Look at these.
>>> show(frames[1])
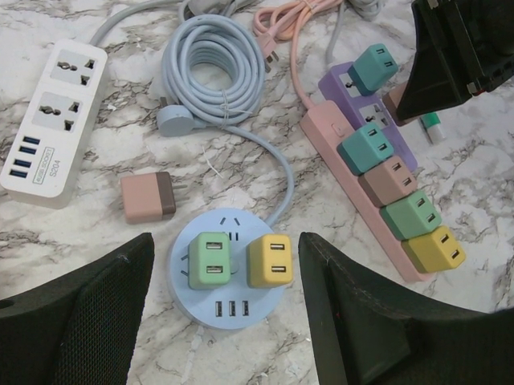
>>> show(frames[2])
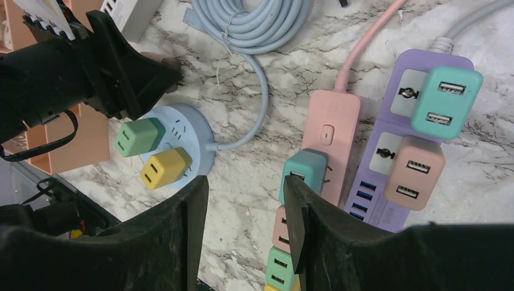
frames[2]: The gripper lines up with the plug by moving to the right.
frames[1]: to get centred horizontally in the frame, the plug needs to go left.
